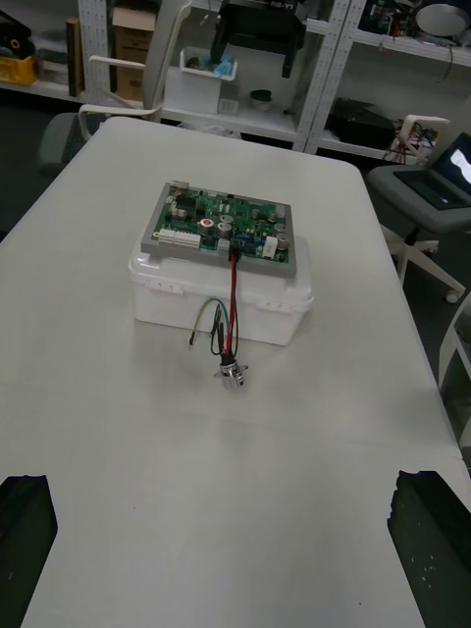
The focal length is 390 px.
What's the distance to point (122, 474) from the camera position in inches? Digits only.
Answer: 16.8
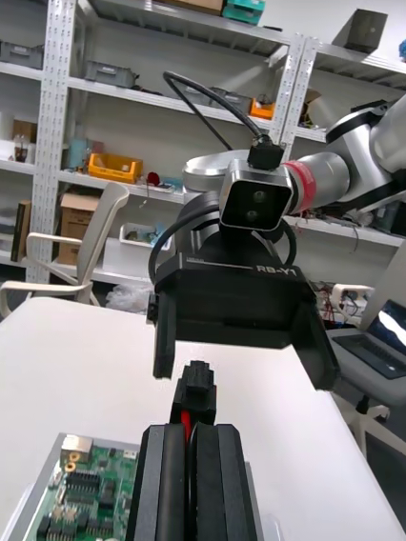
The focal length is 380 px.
What's the distance to point (187, 354) from the camera position in inches? Digits only.
Answer: 33.3
